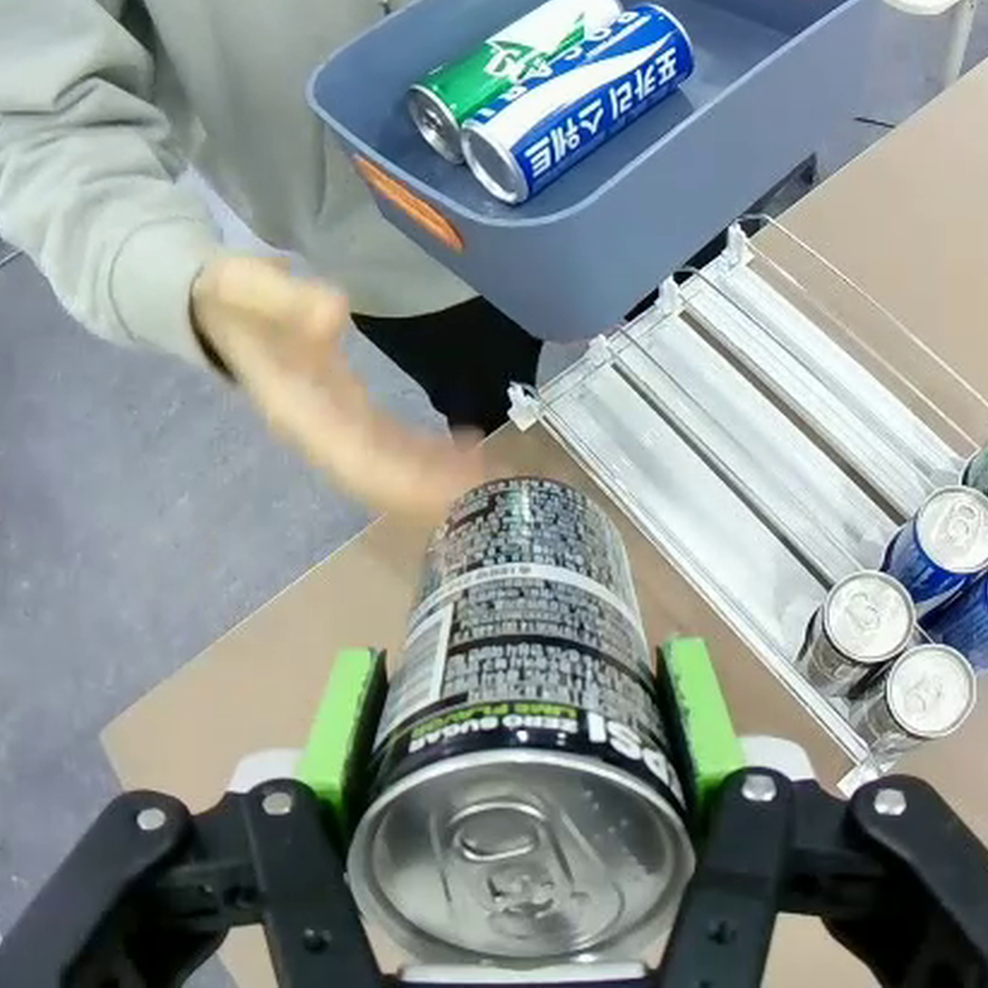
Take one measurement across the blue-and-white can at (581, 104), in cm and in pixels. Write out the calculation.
True size ≈ 5.5 cm
Endpoints: (549, 61), (608, 141)
Apparent size = √((608 − 549)² + (141 − 61)²) = 99 px
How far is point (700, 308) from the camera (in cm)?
67.9
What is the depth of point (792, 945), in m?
0.466
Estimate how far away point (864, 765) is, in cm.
50.1
